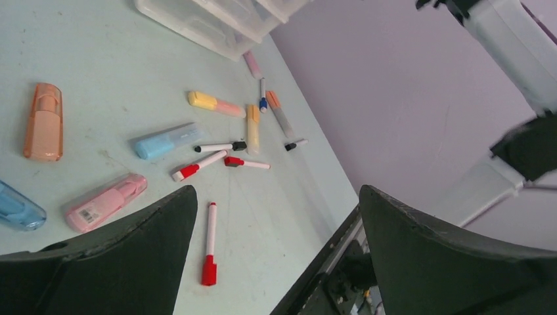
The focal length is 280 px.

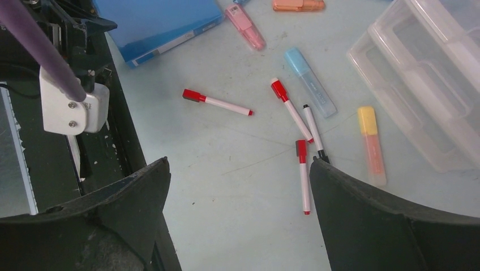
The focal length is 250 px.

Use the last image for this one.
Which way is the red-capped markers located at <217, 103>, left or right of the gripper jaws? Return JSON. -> {"result": "left"}
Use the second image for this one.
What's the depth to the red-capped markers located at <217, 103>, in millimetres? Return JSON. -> {"result_mm": 360}
